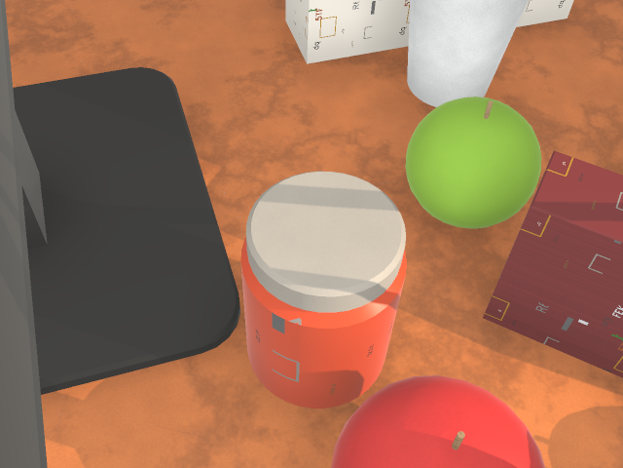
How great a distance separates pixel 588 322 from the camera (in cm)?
33.3

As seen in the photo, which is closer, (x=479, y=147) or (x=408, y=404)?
(x=408, y=404)

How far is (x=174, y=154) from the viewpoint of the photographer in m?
0.42

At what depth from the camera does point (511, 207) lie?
37.2 cm

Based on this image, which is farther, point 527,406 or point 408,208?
point 408,208

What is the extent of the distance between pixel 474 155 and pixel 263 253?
0.468 ft

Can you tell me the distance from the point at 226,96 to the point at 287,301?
0.24 meters

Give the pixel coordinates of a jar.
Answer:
[321,286]

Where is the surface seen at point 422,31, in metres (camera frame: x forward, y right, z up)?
(0.431, 0.068, 0.123)

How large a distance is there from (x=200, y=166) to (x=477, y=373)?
0.20 m

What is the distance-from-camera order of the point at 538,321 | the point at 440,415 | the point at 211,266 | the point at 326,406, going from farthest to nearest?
the point at 211,266 → the point at 538,321 → the point at 326,406 → the point at 440,415

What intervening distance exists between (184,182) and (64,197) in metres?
0.07

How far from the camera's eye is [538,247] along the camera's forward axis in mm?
314

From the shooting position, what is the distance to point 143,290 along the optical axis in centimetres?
36.1

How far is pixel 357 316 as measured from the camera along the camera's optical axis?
27.4cm

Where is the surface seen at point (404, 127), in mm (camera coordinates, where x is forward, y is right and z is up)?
(458, 60, 69)

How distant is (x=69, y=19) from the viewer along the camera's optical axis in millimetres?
517

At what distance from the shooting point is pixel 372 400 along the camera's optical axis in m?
0.28
